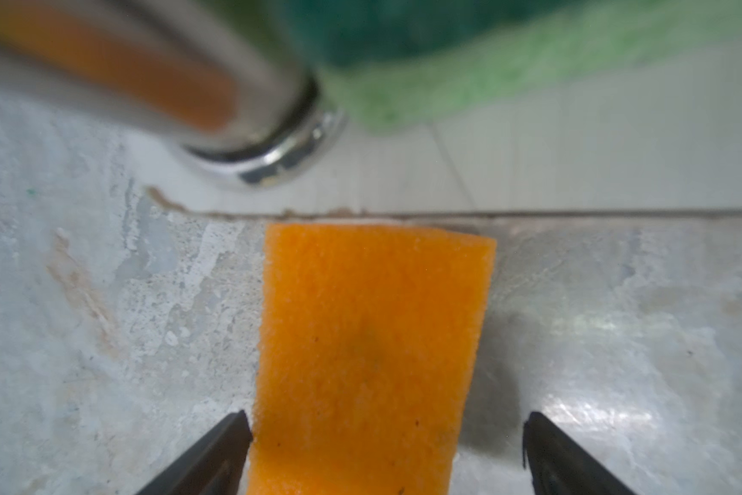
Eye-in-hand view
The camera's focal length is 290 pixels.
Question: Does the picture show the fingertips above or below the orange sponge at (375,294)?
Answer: below

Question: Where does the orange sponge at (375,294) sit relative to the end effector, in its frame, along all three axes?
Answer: left: 0.2 centimeters / up: 4.1 centimeters / forward: 1.2 centimeters

